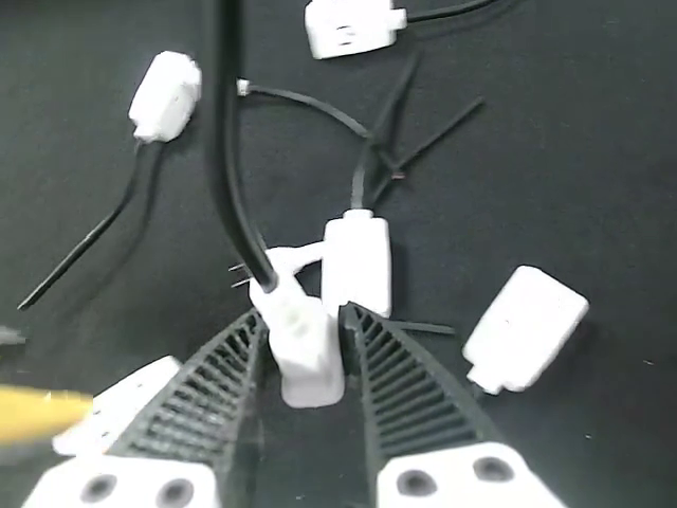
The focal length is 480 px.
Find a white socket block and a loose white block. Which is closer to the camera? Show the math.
White socket block: pixel (357, 266), depth ≈ 22.9 cm
Loose white block: pixel (526, 327), depth ≈ 20.5 cm
Depths: 20.5 < 22.9
Closer to the camera: loose white block
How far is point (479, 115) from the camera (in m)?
0.269
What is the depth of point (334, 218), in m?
0.261
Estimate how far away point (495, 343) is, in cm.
20.7
